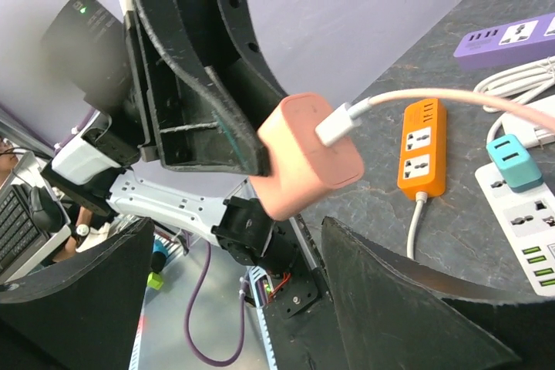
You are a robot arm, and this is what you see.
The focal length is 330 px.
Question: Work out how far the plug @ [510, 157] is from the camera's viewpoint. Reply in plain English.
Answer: The plug @ [510, 157] is at a depth of 12.4 inches.

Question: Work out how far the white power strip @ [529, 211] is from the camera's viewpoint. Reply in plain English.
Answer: The white power strip @ [529, 211] is at a depth of 12.5 inches.

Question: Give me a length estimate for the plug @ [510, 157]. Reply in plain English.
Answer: The span of the plug @ [510, 157] along its longest direction is 2.3 inches.

